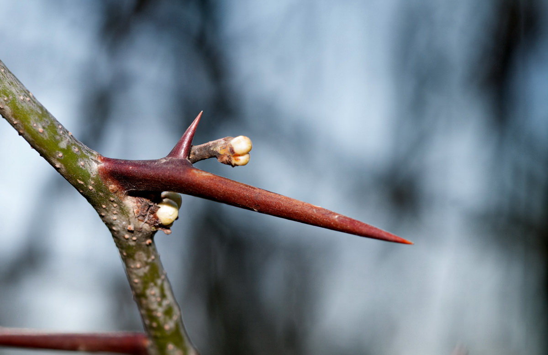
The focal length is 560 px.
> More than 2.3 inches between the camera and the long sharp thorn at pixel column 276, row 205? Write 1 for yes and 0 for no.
1
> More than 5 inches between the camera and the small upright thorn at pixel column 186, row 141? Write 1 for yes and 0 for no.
0
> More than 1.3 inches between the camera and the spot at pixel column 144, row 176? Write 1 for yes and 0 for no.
1
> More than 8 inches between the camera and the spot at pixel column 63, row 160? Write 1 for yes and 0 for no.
0
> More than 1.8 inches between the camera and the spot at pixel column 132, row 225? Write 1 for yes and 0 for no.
1
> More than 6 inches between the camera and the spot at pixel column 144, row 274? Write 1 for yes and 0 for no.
0
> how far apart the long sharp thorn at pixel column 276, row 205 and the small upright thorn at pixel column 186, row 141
The 3D distance between the long sharp thorn at pixel column 276, row 205 and the small upright thorn at pixel column 186, row 141 comes to 0.8 inches.
